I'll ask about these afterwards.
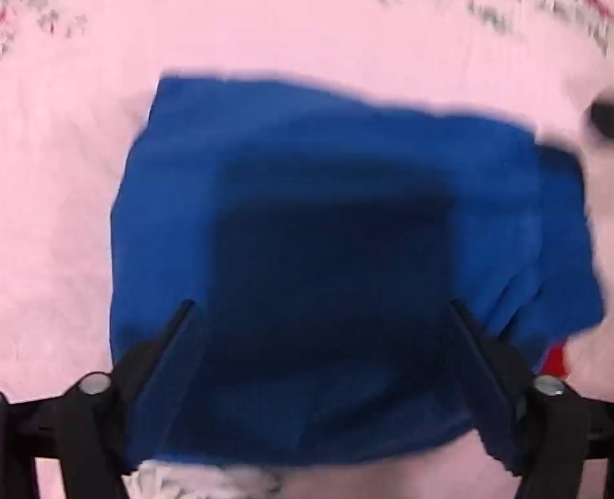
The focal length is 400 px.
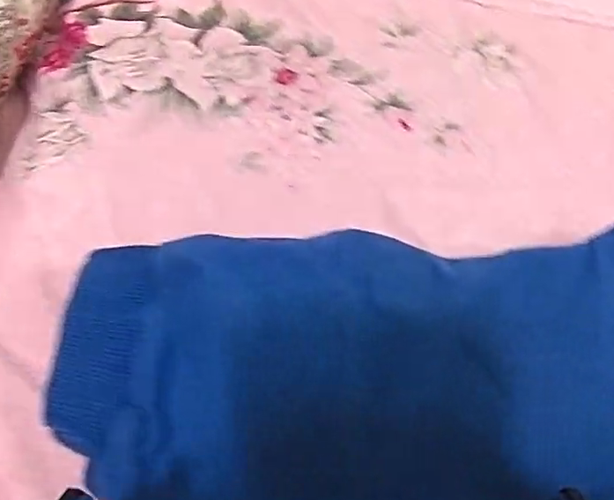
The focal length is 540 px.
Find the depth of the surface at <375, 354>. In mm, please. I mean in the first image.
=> Estimated at 139 millimeters.
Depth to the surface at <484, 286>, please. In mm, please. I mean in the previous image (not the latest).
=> Maybe 147 millimeters.
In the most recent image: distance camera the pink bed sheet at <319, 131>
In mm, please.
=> Somewhere near 324 millimeters.
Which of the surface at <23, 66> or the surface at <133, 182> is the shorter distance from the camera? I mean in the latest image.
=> The surface at <133, 182>, by the look of it.
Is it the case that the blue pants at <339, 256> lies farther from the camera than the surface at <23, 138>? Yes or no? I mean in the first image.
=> No.
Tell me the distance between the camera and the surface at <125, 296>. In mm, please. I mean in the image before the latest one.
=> Approximately 150 millimeters.
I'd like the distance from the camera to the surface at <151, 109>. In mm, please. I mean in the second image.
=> About 347 millimeters from the camera.
